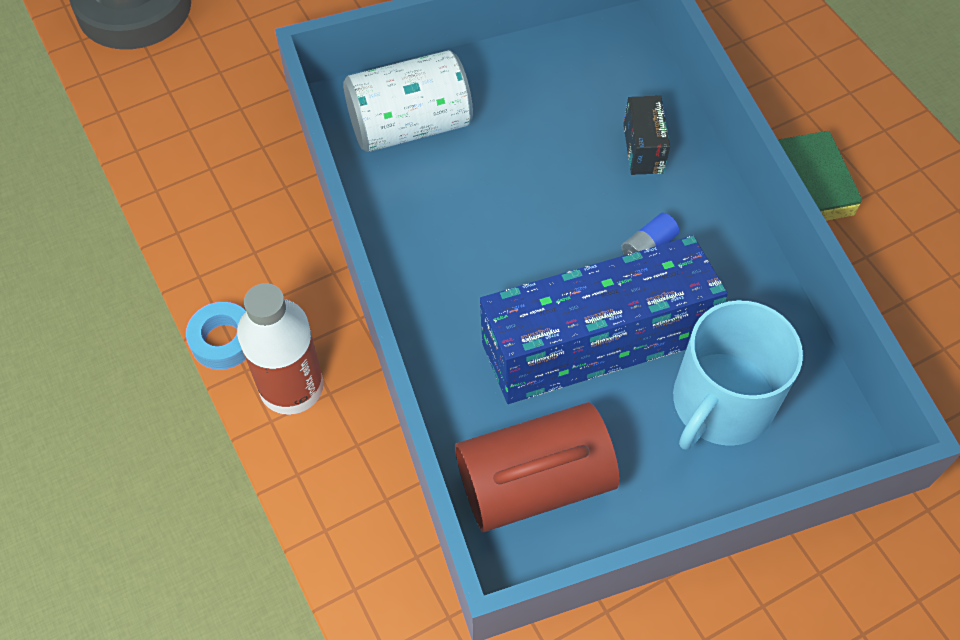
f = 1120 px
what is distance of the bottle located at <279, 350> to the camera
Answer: Approximately 34.4 inches.
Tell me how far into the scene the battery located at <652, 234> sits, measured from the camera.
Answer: Approximately 40.2 inches.
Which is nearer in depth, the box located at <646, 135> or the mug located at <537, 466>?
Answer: The mug.
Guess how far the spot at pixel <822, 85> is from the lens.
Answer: Approximately 45.2 inches.
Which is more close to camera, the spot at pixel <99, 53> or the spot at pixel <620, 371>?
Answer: The spot at pixel <620, 371>.
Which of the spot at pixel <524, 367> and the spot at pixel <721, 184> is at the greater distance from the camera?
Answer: The spot at pixel <721, 184>.
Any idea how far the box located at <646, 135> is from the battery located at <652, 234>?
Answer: Approximately 4.0 inches.
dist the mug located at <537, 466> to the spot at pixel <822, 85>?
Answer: Approximately 22.2 inches.
